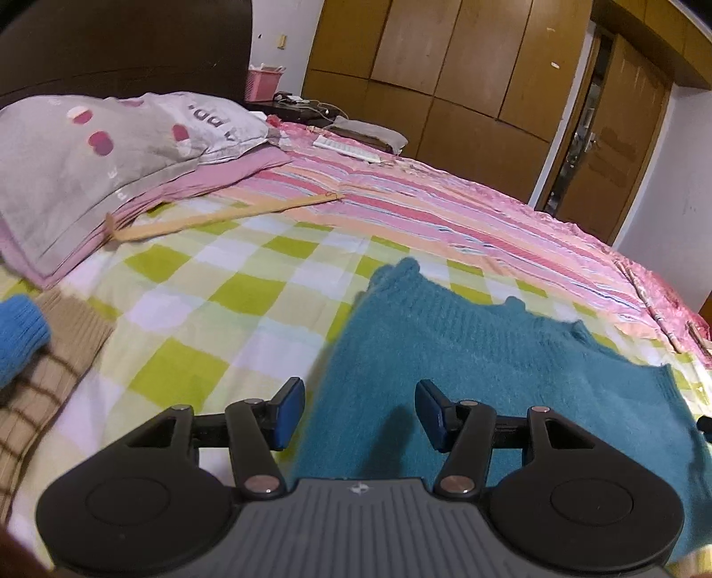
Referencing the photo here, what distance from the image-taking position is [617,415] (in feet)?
0.72

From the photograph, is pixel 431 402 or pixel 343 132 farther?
pixel 343 132

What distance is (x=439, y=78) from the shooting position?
5.359 ft

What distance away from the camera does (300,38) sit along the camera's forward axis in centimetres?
145.9

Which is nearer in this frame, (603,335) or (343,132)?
(603,335)

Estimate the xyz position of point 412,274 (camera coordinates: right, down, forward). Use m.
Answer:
(0.043, -0.027, 0.261)

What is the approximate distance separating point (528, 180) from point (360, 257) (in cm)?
204.2

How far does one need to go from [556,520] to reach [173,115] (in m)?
0.64

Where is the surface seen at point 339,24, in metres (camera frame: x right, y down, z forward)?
(-0.123, -1.804, 1.525)

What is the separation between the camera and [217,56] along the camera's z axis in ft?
2.59

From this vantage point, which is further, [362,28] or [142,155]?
[362,28]

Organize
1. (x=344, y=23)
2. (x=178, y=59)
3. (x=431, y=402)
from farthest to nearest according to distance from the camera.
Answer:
1. (x=344, y=23)
2. (x=178, y=59)
3. (x=431, y=402)

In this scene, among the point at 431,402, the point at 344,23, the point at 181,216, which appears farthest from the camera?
the point at 344,23

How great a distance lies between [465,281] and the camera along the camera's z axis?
0.41 meters

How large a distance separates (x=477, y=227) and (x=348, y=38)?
1830mm

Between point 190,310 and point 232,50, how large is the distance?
114.0 centimetres

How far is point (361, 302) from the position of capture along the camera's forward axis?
23.1cm

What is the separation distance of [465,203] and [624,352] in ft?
1.69

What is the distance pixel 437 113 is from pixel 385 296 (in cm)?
200.6

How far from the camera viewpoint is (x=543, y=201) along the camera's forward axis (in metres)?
2.37

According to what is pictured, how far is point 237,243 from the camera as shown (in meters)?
0.35

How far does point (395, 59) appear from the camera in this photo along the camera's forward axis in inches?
63.48

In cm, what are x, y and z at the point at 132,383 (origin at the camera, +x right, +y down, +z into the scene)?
(-15.0, 5.0, 17.9)
